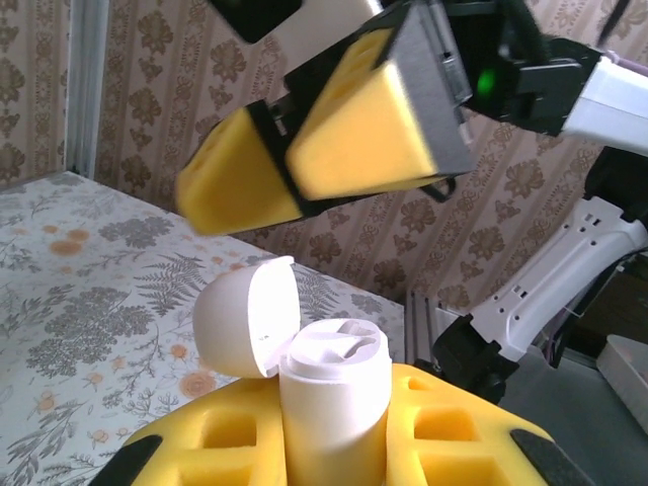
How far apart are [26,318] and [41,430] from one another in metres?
0.152

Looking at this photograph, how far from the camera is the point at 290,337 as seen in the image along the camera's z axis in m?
0.081

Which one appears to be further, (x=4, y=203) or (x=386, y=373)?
(x=4, y=203)

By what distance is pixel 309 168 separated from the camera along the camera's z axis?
10.5 cm

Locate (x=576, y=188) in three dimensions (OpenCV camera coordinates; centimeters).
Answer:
(43.2, -9.5, 67.8)

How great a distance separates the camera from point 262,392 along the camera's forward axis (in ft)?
0.249

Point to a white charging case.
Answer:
(334, 400)

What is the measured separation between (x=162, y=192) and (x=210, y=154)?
72.5 centimetres

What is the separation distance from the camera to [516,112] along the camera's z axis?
9.43 inches

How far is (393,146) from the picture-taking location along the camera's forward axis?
0.107 meters

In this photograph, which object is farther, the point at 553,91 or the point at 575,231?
the point at 575,231

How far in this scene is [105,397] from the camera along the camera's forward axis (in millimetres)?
398

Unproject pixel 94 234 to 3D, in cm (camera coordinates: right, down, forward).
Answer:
(-36.9, -1.5, 62.0)

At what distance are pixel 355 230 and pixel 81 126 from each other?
579mm

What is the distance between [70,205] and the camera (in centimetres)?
66.9

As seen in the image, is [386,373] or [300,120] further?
[300,120]

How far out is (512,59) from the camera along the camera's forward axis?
226mm

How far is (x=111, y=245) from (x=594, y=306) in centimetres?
91.0
